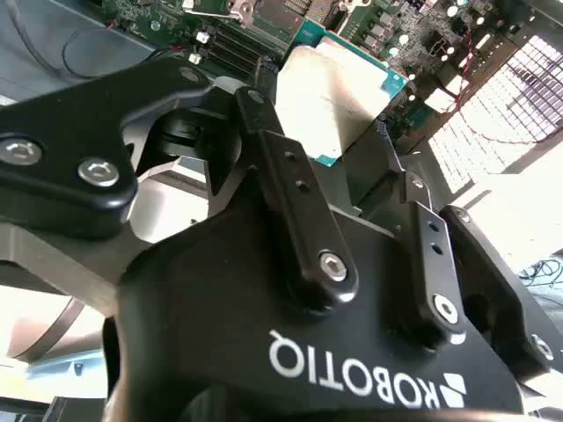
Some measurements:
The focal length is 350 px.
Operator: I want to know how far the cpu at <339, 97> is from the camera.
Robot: Approx. 13.4 cm.
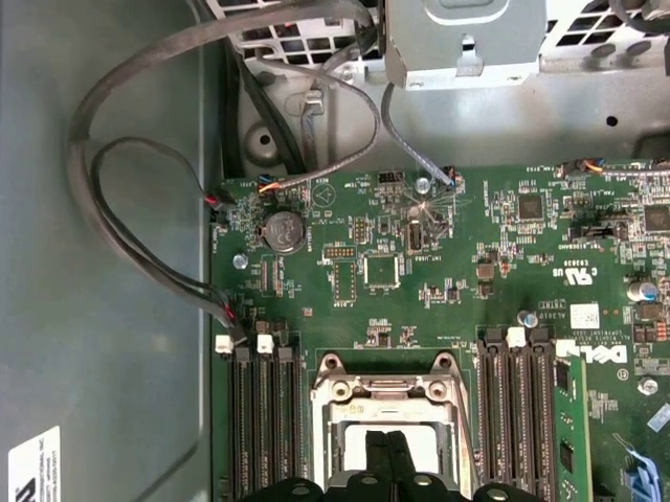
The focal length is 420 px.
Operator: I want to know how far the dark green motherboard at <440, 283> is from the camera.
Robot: Approx. 20.5 cm.
